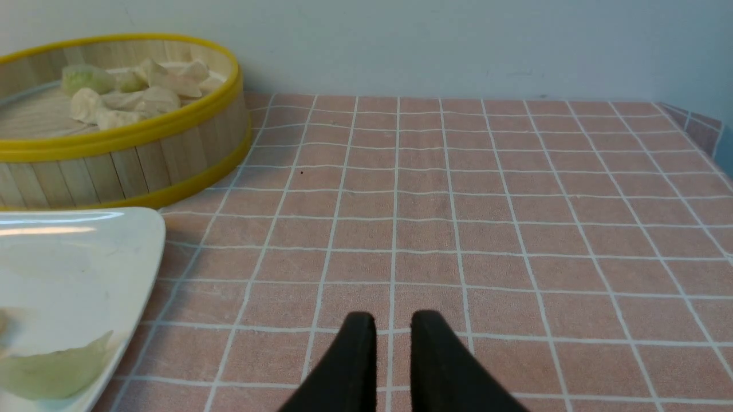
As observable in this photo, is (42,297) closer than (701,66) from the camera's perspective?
Yes

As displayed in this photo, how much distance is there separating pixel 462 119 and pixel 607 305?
278 mm

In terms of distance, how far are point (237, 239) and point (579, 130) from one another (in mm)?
356

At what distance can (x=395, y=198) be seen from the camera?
0.43m

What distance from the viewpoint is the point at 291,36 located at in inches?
22.36

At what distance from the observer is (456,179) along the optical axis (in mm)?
454

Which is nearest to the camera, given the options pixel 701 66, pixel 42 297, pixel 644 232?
pixel 42 297

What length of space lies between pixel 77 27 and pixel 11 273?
34.6 cm

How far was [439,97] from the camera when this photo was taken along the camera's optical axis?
59.8 cm

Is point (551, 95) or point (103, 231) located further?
point (551, 95)

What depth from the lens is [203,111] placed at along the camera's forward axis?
422 mm

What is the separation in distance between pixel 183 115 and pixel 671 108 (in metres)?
0.51

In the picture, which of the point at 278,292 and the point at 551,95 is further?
the point at 551,95

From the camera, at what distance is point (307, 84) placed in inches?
23.60

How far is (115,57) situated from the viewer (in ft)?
1.86

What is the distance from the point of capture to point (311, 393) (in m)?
0.08

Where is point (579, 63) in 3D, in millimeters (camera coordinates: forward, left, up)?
(565, -218, 164)

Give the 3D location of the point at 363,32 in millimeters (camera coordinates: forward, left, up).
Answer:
(559, 15, 197)

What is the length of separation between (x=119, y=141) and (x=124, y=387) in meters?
0.19

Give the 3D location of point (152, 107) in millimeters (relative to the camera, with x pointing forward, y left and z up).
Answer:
(486, 210, 100)

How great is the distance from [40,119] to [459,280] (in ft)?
1.39

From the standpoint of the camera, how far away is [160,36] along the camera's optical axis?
1.833ft

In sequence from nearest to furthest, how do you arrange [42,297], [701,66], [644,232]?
[42,297] → [644,232] → [701,66]
